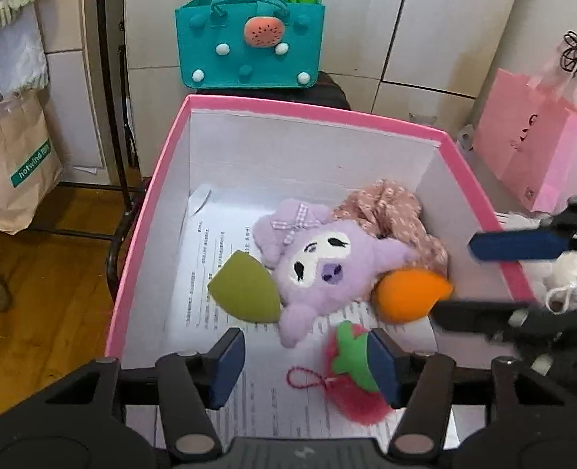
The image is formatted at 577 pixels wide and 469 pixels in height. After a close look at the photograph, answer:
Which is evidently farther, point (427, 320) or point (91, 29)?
point (91, 29)

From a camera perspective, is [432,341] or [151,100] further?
[151,100]

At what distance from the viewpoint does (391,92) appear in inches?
40.31

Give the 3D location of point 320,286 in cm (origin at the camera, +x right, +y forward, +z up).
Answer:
(2.2, 24.8, -3.4)

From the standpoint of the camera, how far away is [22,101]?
813mm

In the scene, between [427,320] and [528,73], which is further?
[528,73]

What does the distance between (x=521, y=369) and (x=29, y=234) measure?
55.73 inches

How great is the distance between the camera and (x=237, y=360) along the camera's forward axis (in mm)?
130

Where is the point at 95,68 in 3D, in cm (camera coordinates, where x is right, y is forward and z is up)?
(-60.7, 97.6, 52.3)

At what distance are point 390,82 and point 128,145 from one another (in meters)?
0.830

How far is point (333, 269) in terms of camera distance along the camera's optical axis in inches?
9.90

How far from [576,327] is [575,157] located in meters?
0.804

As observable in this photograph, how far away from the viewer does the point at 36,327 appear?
0.887 meters

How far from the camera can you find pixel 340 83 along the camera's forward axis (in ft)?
3.254

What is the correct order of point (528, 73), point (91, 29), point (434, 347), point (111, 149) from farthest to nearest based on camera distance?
1. point (111, 149)
2. point (91, 29)
3. point (528, 73)
4. point (434, 347)

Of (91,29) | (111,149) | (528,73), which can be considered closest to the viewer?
(528,73)

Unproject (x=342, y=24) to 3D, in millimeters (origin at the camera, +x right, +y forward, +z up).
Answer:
(136, 856, 547)

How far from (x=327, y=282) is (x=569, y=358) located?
17.1 cm

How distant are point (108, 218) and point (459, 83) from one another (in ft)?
4.047

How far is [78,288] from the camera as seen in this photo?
3.265 ft

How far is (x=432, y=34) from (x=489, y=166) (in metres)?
0.404

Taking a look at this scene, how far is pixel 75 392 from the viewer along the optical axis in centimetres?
7.6

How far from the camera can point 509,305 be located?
0.132 meters
